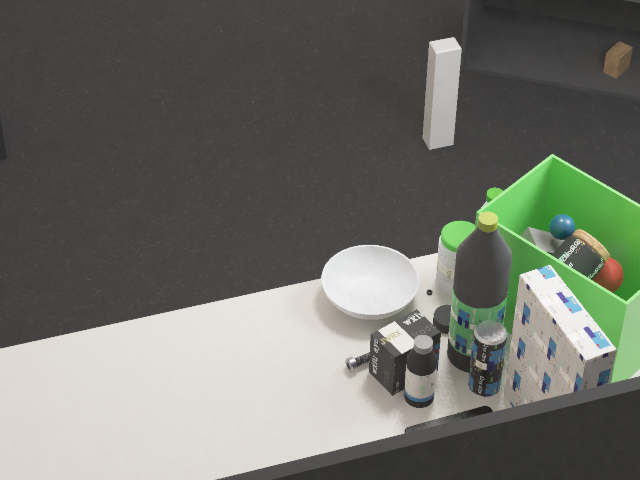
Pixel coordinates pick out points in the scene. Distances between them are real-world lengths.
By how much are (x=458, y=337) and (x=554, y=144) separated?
163.9cm

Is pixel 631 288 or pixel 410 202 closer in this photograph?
pixel 631 288

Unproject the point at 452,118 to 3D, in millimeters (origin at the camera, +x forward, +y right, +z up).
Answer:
(4138, 334, 307)

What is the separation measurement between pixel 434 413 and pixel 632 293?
427 mm

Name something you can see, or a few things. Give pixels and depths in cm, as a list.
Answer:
- bolt (356, 362): 270.2 cm
- can (487, 358): 260.4 cm

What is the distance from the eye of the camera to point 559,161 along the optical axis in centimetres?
276.4

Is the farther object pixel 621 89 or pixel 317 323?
pixel 621 89

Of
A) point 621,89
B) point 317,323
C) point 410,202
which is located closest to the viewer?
point 317,323

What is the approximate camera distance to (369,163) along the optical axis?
415.4cm

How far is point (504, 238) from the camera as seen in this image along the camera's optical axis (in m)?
2.654

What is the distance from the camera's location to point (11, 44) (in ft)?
14.744

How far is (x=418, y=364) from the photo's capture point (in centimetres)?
259.0

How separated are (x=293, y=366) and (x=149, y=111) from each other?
171.5 cm

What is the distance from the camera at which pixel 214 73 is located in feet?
14.471

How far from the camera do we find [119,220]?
399.4 cm

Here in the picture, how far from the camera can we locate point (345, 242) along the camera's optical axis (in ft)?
12.947

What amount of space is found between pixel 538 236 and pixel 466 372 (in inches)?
10.06

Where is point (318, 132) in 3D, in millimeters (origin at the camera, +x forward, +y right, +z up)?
(4239, -4, 278)
